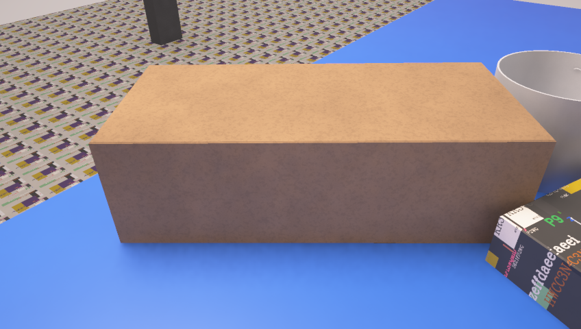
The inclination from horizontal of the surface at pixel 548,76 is 86 deg.
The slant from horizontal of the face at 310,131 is 0 deg.
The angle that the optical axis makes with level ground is 34 deg.
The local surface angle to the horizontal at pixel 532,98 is 89 deg.
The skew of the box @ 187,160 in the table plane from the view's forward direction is 88 deg.
